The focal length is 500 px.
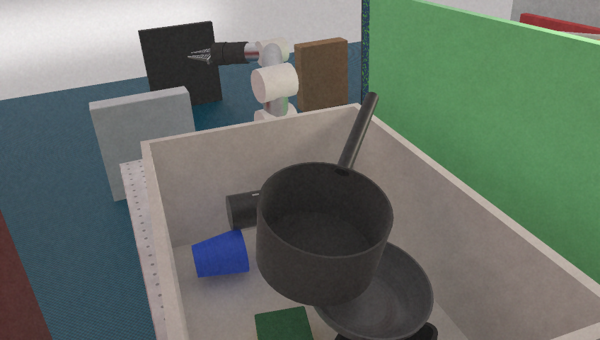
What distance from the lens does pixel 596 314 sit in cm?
47.0

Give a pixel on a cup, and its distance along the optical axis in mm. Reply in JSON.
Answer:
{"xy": [221, 255], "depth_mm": 806}

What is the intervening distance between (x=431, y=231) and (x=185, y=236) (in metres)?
0.45

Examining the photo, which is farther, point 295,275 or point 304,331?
point 304,331

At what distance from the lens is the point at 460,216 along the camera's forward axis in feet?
2.15

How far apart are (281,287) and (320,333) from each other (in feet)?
0.51

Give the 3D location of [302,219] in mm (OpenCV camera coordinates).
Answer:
(4, 72, 721)

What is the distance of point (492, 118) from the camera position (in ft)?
3.34

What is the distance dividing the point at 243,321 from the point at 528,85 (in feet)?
2.15

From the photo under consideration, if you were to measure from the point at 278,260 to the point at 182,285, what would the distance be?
31.3 cm

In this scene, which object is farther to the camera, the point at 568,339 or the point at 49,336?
the point at 49,336

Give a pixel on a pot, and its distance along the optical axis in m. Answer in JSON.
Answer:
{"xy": [323, 225], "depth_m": 0.717}

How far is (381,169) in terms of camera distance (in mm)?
865

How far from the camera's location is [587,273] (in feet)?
2.90

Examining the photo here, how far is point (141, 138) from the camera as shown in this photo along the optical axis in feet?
9.07

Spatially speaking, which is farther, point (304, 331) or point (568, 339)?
point (304, 331)

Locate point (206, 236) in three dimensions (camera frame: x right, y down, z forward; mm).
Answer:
(-178, 126, 941)

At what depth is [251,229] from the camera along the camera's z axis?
96.8cm

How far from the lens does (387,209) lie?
635 mm
